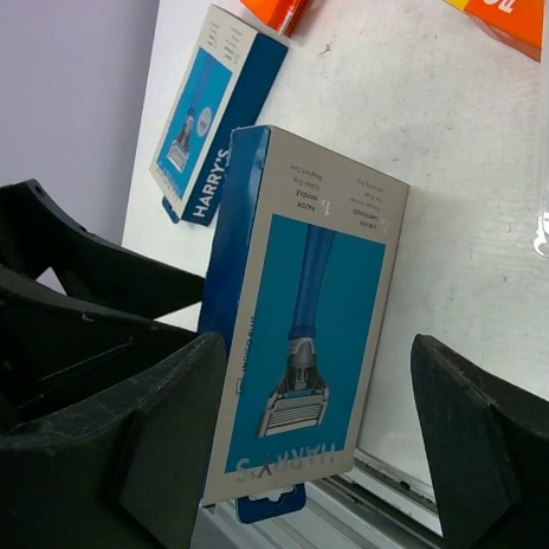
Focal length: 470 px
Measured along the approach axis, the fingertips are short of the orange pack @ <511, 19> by 16 cm.
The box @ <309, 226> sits 11 cm from the gripper's fingertips.
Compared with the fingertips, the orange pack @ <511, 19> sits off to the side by 10 cm right.
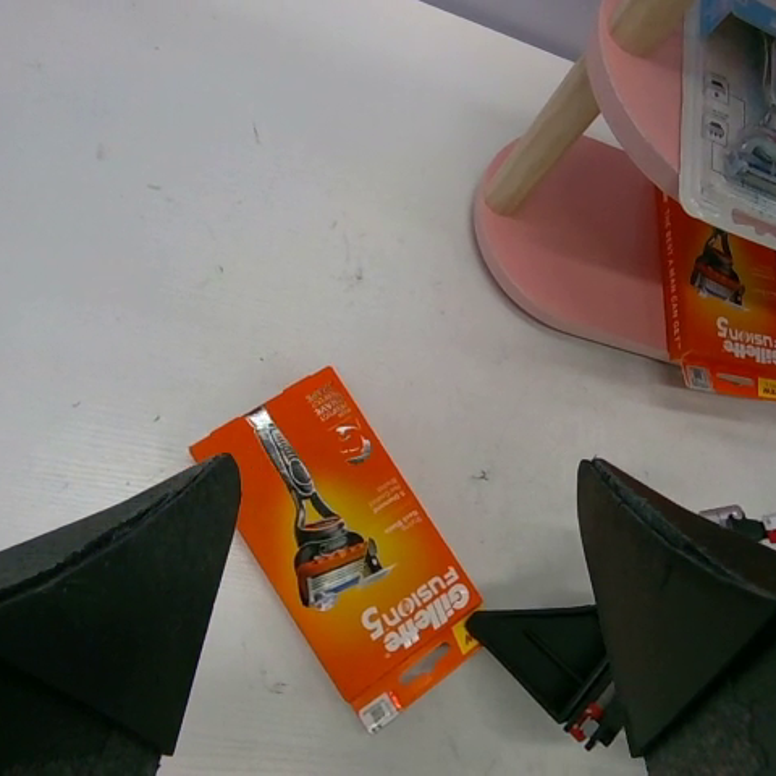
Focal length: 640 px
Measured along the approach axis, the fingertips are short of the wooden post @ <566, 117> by 29 cm.
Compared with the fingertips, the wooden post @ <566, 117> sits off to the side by 8 cm right.
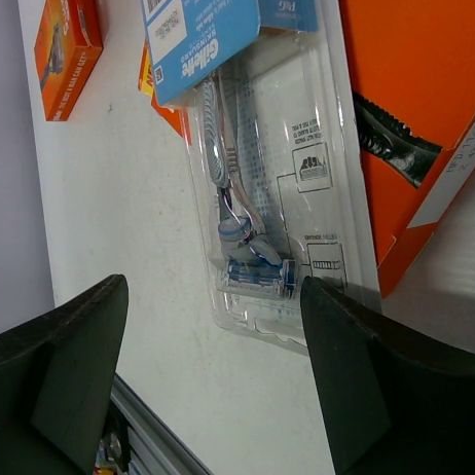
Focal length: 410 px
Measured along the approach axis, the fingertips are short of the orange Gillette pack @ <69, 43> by 30 cm.
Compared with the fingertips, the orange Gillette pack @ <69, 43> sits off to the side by 14 cm left.
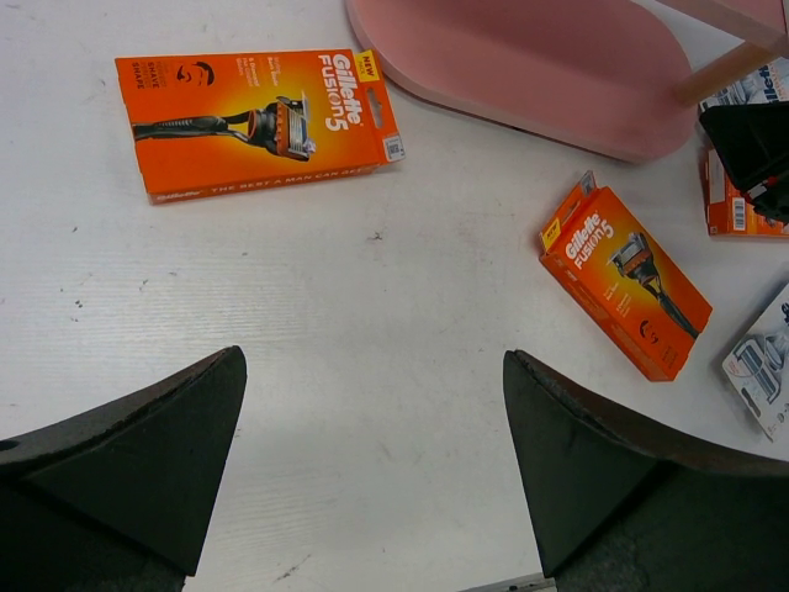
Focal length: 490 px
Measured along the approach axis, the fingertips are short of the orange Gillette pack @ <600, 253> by 24 cm.
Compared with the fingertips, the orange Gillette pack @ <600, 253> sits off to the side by 20 cm right.
